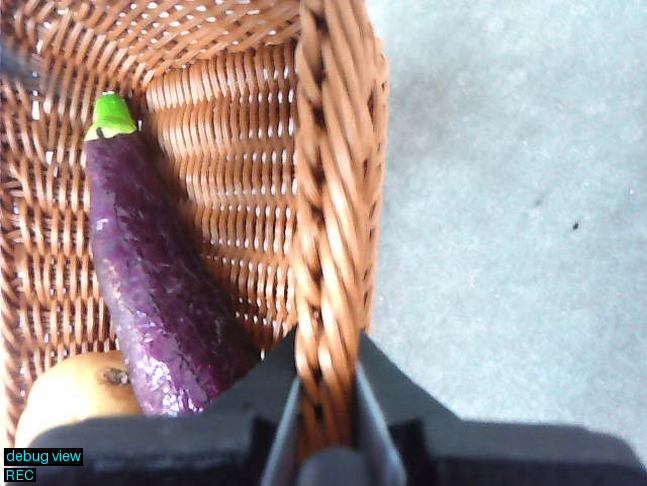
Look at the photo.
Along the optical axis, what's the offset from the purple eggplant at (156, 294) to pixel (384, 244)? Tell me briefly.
Estimated 14.7 cm.
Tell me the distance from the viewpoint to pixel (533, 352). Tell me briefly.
Close to 26.2 cm.
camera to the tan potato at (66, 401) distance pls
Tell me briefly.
Around 16.6 cm.
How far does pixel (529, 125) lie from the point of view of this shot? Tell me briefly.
28.4 cm, roughly.
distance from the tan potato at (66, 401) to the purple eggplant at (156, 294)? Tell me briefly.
Estimated: 5.1 cm.
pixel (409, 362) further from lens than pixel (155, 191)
yep
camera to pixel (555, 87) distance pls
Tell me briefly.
Maybe 28.1 cm.
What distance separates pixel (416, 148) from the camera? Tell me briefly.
Pixel (416, 148) sits about 31.5 cm away.
